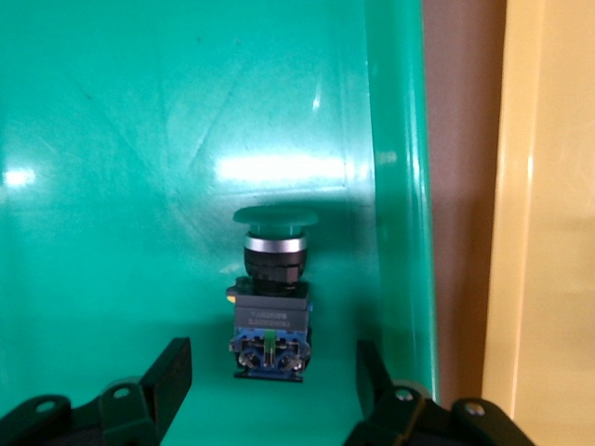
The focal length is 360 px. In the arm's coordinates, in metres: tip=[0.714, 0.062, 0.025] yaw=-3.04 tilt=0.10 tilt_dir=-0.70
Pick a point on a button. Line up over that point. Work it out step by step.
Button: pixel (271, 298)
Spot straight below the gripper: (276, 355)
Error right in the picture ≈ 0.000 m
Error up in the picture ≈ 0.026 m
Picture right, in the arm's axes = (cos(yaw), sin(yaw)) = (cos(-3.04), sin(-3.04)) = (-0.995, -0.101)
Picture up, in the arm's axes = (-sin(yaw), cos(yaw)) = (0.101, -0.995)
Move = error right × picture right + error up × picture up = 0.000 × (-0.995, -0.101) + 0.026 × (0.101, -0.995) = (0.003, -0.026) m
New position = tip + move = (0.714, 0.062) + (0.003, -0.026) = (0.717, 0.036) m
Distance to move = √(0.003² + (-0.026)²) = 0.026 m
Lined up to begin with (within 0.02 m)? 0.026 ≥ 0.02, so no
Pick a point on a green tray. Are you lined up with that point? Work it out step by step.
Green tray: pixel (139, 139)
Spot straight below the gripper: (276, 355)
Error right in the picture ≈ -0.073 m
Error up in the picture ≈ 0.104 m
Picture right, in the arm's axes = (cos(yaw), sin(yaw)) = (cos(-3.04), sin(-3.04)) = (-0.995, -0.101)
Picture up, in the arm's axes = (-sin(yaw), cos(yaw)) = (0.101, -0.995)
Move = error right × picture right + error up × picture up = -0.073 × (-0.995, -0.101) + 0.104 × (0.101, -0.995) = (0.083, -0.096) m
New position = tip + move = (0.714, 0.062) + (0.083, -0.096) = (0.797, -0.034) m
Distance to move = √(0.083² + (-0.096)²) = 0.127 m
Lined up (within 0.02 m)? 0.127 ≥ 0.02, so no
